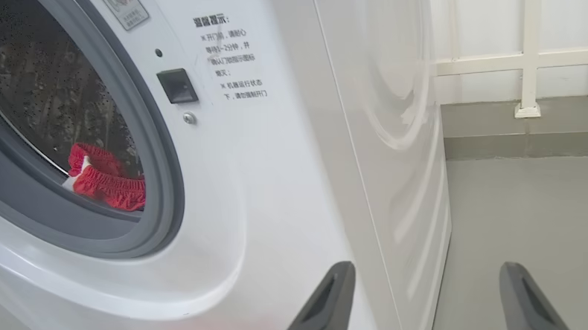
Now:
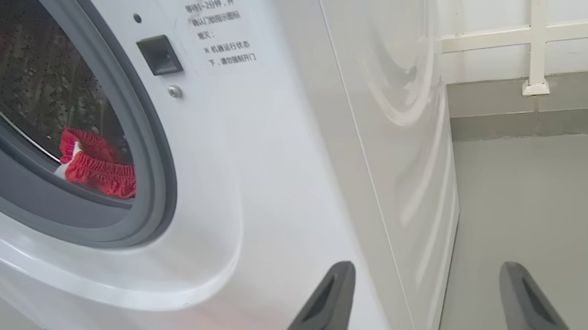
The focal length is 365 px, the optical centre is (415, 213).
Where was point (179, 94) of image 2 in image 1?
[193, 120]
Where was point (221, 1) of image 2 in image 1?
[238, 45]
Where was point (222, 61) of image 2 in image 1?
[237, 95]
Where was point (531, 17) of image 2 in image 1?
[523, 44]
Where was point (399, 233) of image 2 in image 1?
[392, 250]
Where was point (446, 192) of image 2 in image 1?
[439, 211]
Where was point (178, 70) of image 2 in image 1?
[193, 99]
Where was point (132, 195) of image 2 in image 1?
[137, 207]
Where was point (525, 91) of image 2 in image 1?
[517, 113]
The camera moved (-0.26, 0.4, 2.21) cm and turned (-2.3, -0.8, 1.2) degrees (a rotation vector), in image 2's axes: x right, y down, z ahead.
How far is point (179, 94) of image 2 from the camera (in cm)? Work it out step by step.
Same point in image 1: (193, 120)
Lens distortion: small
Corrected for the turn = (193, 120) rotated by (2.3, 0.8, -1.2) degrees = (196, 110)
Parallax in x = 196 − 179 = 17 px
Pixels from centre = 196 − 415 = -219 px
Depth = (focal length × move right − pixels from centre × move ahead) / parallax = (365 × (-0.26) − (-219) × 2.21) / 17 = (-94.9 − (-483.99)) / 17 = 389.09 / 17 = 22.9 cm
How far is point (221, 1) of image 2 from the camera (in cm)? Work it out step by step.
Same point in image 1: (238, 45)
Lens distortion: small
Corrected for the turn = (238, 45) rotated by (2.3, 0.8, -1.2) degrees = (237, 32)
Parallax in y = 32 − 1 = 31 px
Pixels from centre = 32 − 213 = -181 px
Depth = (focal length × move down − pixels from centre × move ahead) / parallax = (365 × 0.4 − (-181) × 2.21) / 31 = (146 − (-400.01)) / 31 = 546.01 / 31 = 17.6 cm
